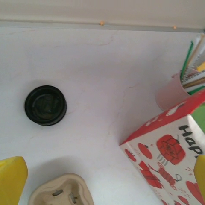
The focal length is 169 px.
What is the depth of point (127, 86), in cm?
51.0
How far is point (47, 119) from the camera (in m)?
0.370
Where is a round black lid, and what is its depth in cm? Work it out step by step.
Pixel: (46, 105)
Edges: (24, 105), (66, 105)
Size in pixels = 66 - 24 = 42 px
True size ≈ 9.1 cm
Distance from the camera = focal length * true size / size in pixels = 169 * 9.1 / 42 = 36.6 cm
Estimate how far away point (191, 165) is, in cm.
23.1
